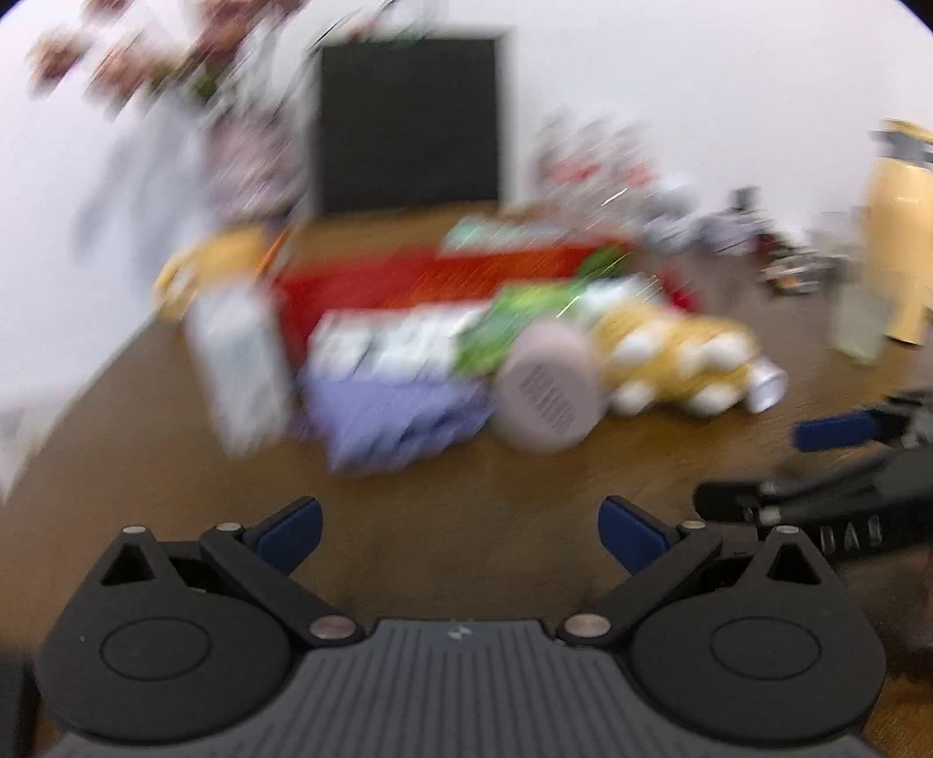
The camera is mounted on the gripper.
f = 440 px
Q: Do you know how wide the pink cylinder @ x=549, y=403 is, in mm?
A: Around 54 mm, I'd say.
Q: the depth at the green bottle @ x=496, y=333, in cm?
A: The camera is 28.3 cm from the green bottle @ x=496, y=333.
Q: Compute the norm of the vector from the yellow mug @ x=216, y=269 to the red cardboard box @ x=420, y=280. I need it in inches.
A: ~9.7 in
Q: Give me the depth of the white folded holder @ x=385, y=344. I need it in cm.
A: It's roughly 26.8 cm from the lens.
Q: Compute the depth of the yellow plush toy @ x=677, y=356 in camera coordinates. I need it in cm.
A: 22.7 cm.
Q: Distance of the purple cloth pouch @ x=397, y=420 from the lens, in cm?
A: 21.5 cm, roughly.
